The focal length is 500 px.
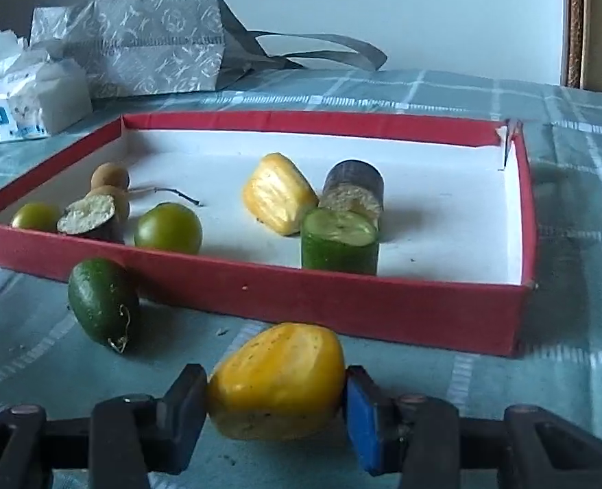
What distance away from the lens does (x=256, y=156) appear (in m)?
0.38

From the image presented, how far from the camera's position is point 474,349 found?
0.19 metres

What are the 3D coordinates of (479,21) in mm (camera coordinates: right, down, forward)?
(272, -335, 687)

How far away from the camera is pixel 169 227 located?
0.796ft

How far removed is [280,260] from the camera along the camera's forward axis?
0.26 metres

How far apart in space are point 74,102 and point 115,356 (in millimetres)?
435

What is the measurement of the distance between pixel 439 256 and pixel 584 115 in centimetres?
32.6

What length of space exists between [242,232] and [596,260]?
7.77 inches

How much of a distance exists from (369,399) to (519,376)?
0.10 meters

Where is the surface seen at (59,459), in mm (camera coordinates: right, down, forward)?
(-44, 39, 80)

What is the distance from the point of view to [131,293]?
0.21 meters

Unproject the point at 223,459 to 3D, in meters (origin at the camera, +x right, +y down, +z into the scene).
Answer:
(-0.025, 0.072, 0.158)

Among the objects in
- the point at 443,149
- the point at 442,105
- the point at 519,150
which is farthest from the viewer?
the point at 442,105

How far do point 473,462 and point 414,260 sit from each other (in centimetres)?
17.2

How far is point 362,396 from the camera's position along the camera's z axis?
0.359ft

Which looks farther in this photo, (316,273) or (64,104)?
(64,104)

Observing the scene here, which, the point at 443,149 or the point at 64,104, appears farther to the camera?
the point at 64,104

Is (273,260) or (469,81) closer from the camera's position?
(273,260)

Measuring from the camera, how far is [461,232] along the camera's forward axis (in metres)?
0.27

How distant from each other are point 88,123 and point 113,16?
0.14 metres

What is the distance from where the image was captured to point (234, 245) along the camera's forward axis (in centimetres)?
27.8

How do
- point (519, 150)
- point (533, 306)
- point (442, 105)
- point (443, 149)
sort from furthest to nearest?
1. point (442, 105)
2. point (443, 149)
3. point (519, 150)
4. point (533, 306)

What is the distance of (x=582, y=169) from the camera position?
0.34m
